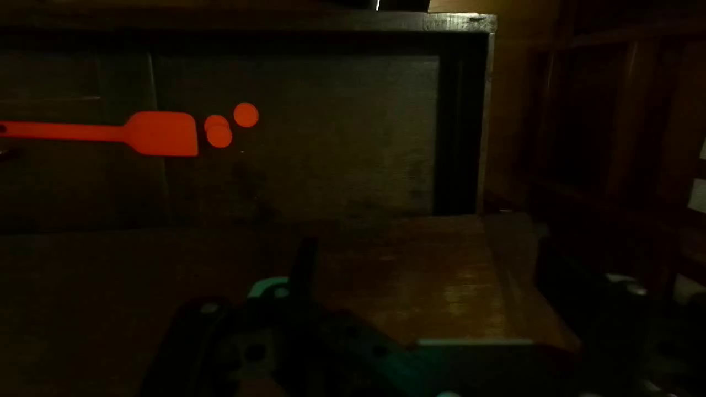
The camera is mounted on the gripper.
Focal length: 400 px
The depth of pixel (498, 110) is 47.4 in.
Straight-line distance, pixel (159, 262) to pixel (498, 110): 41.9 in.
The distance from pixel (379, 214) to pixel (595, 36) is 31.7 in.
